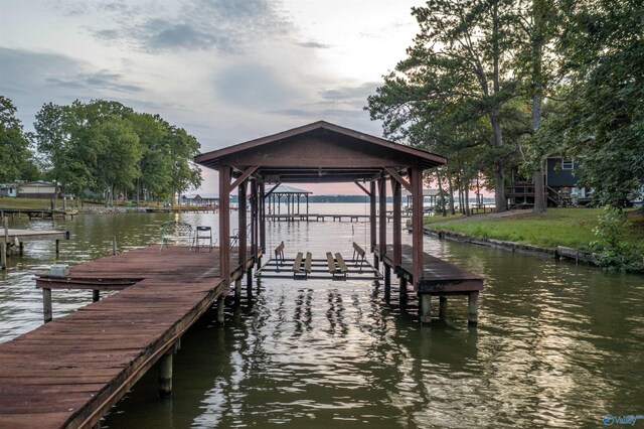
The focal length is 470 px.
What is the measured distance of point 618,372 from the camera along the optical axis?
797cm

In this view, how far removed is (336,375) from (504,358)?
3309mm

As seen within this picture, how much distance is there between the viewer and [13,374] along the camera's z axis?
5078 mm

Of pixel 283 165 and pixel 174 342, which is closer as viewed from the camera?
pixel 174 342

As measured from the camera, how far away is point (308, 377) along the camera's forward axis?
784 centimetres

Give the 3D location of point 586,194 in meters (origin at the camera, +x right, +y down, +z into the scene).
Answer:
(26.56, -1.97, 47.06)

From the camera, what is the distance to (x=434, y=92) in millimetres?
37500

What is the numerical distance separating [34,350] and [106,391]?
182 centimetres

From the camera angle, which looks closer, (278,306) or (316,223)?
(278,306)

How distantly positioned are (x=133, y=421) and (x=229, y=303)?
24.0ft

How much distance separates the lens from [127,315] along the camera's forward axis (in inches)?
299

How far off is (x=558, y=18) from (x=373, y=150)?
12678 millimetres

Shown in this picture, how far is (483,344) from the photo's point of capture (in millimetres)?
9664

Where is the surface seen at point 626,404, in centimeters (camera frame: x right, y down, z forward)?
(435, 271, 670)

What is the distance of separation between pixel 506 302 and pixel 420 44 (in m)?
31.0

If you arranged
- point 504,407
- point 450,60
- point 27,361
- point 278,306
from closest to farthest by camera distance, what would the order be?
point 27,361 → point 504,407 → point 278,306 → point 450,60

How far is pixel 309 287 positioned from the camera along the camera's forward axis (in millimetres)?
16203

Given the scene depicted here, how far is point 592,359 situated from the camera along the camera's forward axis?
8.68 m

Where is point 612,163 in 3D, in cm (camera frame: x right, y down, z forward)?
(1193, -209, 1923)

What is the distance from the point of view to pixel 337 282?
1730 cm

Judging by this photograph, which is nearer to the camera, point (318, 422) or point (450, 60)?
point (318, 422)

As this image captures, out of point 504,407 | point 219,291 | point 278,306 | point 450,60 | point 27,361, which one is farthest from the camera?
point 450,60

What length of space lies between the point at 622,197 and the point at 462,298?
9718mm
